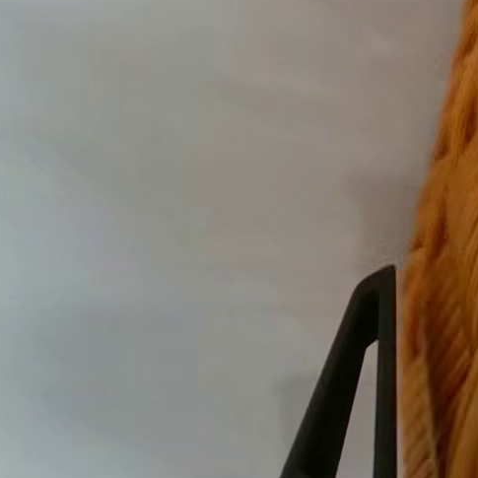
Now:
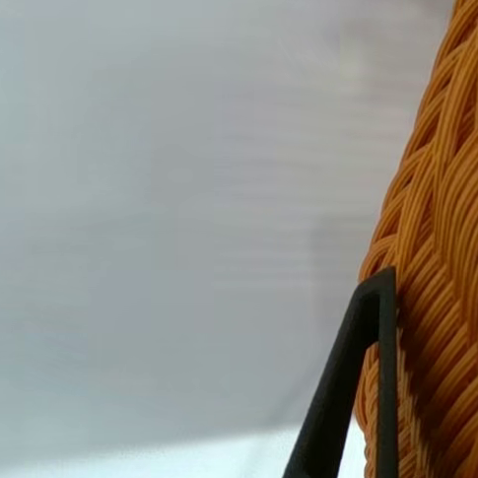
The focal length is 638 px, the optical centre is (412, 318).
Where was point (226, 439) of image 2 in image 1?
out of view
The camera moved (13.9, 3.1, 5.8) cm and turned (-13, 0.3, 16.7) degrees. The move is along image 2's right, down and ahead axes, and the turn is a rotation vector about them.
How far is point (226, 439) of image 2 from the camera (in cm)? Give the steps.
In image 1: out of view, so can't triangulate
Estimated depth ~ 25.1 cm
